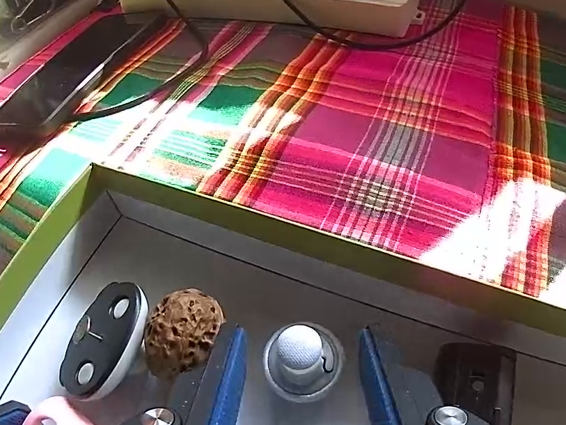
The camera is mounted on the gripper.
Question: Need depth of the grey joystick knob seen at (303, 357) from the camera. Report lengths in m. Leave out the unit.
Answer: 0.114

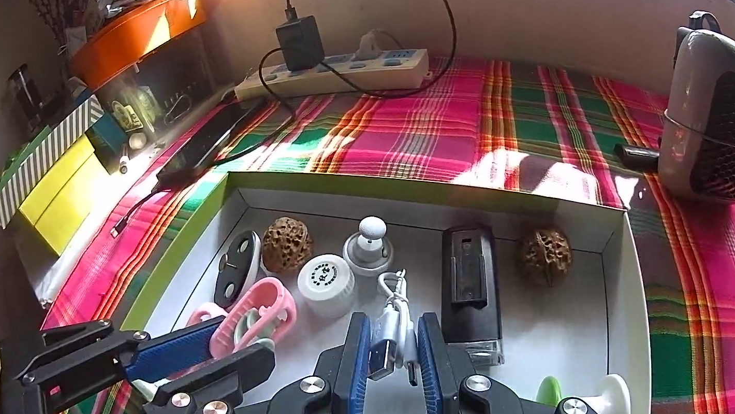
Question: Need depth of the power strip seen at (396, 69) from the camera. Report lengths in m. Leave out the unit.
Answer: 0.299

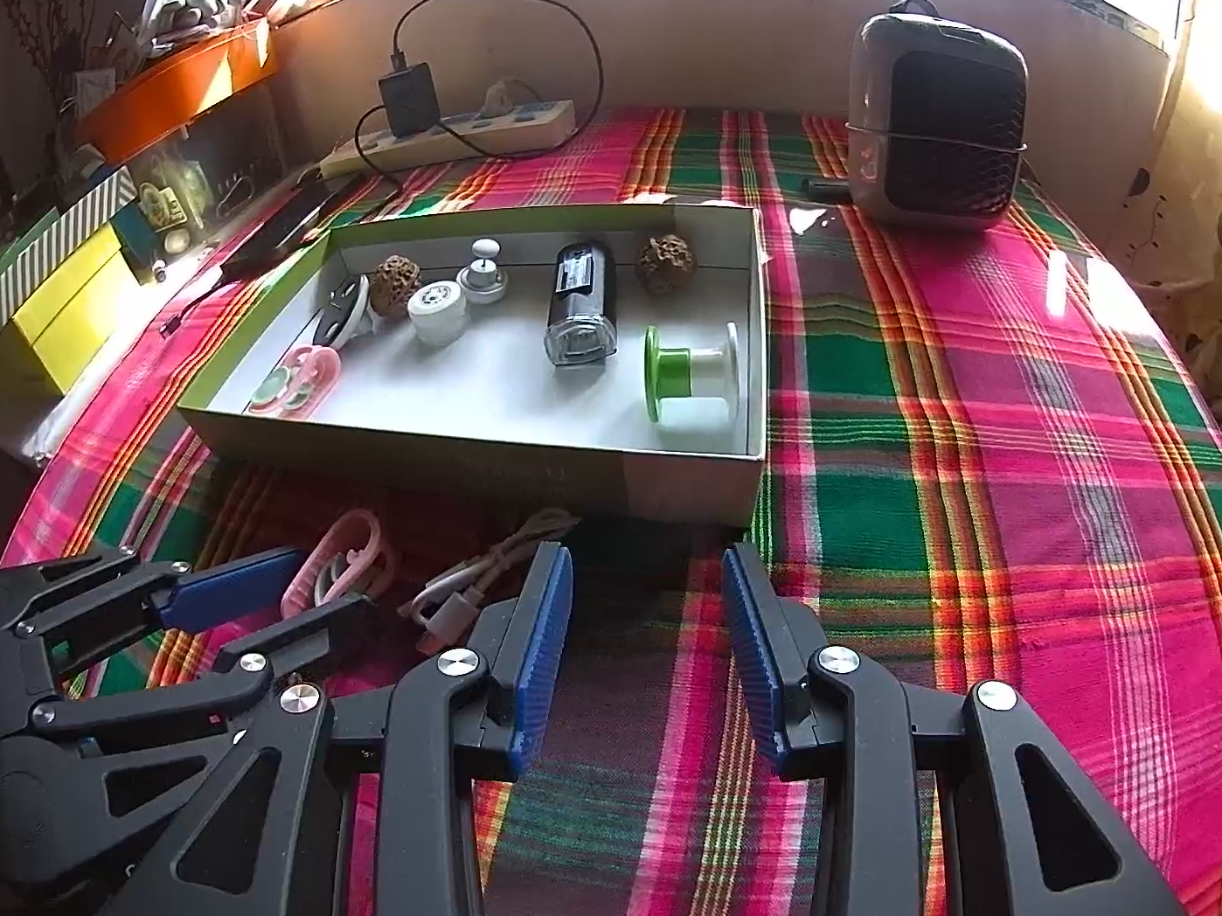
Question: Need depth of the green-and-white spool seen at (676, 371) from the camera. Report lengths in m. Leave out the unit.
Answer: 0.175

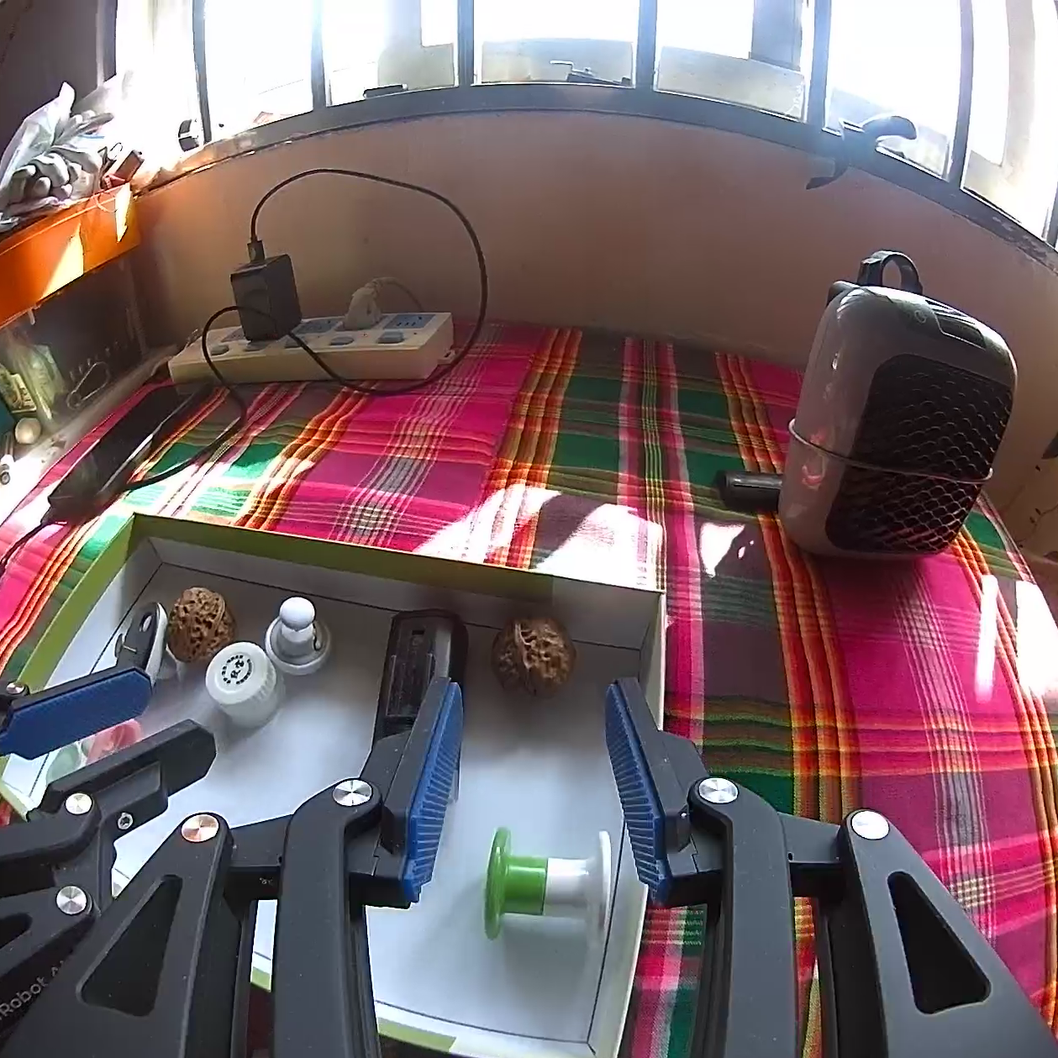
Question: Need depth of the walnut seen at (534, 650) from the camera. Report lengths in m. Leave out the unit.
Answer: 0.164

